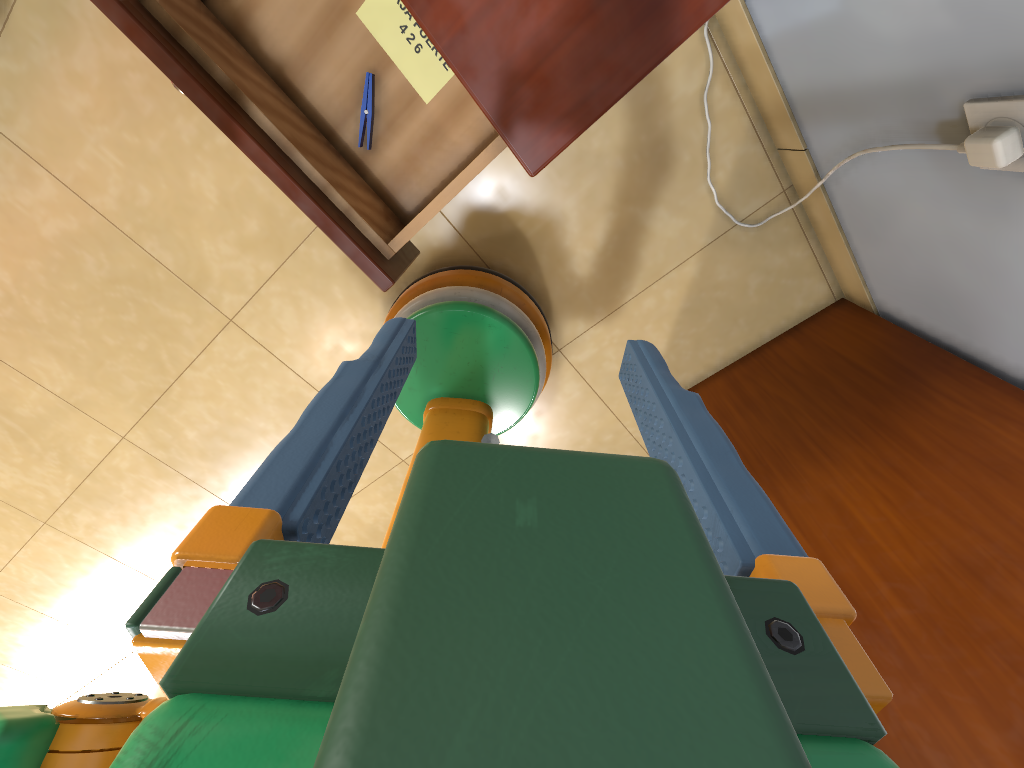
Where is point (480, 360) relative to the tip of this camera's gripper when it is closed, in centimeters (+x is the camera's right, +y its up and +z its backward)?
(-7.1, 3.7, -75.4)

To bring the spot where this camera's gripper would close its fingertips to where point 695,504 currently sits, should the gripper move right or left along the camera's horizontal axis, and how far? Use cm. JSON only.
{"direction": "right", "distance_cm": 3.9}

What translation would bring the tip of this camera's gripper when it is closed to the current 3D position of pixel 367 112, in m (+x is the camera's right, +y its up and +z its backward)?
(-0.160, 0.281, -0.295)

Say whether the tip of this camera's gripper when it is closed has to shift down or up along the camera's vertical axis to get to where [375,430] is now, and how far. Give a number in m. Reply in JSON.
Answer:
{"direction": "down", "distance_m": 0.027}

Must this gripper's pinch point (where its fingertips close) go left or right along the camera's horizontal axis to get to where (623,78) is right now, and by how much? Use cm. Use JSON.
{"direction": "right", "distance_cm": 8.4}

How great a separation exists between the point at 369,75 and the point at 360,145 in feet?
0.222

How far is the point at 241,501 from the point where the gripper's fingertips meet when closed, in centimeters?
10.9

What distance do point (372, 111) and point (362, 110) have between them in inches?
0.41

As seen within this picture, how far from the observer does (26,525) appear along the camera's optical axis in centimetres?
152.0

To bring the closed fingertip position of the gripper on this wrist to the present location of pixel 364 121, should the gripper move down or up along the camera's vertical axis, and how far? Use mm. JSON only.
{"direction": "up", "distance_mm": 274}

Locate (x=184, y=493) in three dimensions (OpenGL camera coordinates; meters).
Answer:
(-1.092, -0.365, -1.423)

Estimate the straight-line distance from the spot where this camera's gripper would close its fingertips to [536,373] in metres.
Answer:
0.772

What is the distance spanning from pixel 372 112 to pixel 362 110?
0.010 metres

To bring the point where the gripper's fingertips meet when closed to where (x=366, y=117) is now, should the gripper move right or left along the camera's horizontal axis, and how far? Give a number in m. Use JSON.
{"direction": "left", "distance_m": 0.164}

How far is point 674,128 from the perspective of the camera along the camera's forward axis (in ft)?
2.851

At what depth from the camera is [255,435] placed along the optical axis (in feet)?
4.242

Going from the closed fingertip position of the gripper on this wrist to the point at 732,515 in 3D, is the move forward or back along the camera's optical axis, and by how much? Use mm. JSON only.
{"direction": "back", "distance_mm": 79}

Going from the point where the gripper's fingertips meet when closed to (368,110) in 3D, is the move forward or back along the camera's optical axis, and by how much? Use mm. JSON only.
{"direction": "forward", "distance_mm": 295}

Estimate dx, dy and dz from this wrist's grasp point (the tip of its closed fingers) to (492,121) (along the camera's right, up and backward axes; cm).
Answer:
(-1.9, 20.1, -18.1)

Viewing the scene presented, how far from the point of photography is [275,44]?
44.3cm
